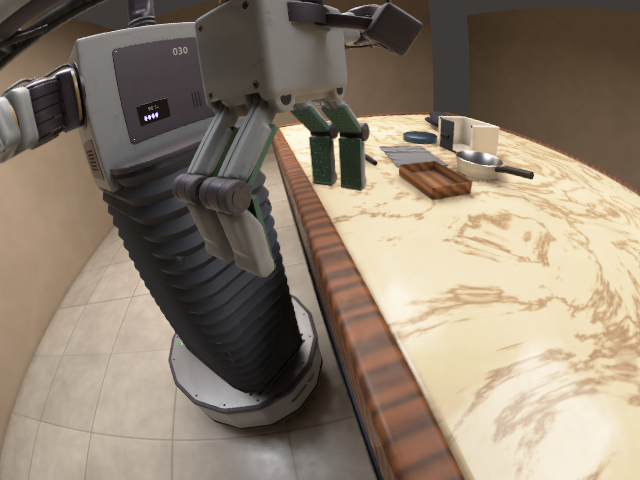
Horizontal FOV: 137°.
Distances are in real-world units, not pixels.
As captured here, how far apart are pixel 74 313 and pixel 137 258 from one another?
1.715m

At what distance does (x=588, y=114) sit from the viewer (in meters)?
2.160

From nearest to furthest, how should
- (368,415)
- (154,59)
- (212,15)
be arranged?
1. (212,15)
2. (368,415)
3. (154,59)

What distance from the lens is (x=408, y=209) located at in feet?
1.854

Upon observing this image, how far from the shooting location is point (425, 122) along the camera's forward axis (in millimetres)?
1521

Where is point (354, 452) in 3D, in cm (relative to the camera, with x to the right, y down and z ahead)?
(12.2, 75.0, 72.8)

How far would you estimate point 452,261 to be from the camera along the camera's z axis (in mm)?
406

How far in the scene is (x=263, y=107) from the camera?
117 mm

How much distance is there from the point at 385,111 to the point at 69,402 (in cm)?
520.4

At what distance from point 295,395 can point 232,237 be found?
822 mm

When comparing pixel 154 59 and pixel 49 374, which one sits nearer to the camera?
pixel 154 59

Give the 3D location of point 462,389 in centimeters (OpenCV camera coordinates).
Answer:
(15.4, 16.2, 22.8)

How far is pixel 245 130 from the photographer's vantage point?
0.382 ft

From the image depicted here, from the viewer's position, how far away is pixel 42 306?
1.222m

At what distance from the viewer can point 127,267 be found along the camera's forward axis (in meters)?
1.816

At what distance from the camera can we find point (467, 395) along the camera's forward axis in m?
0.221

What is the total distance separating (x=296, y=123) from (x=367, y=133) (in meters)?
1.689

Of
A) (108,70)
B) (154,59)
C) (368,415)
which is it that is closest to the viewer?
(368,415)

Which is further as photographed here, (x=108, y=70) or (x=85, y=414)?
(x=85, y=414)

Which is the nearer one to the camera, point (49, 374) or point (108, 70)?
point (108, 70)

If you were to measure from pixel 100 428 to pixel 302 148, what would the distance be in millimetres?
1651

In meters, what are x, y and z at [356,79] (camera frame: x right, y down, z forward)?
(0.591, -2.599, 3.757)

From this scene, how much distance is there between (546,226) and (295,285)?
127.7 cm
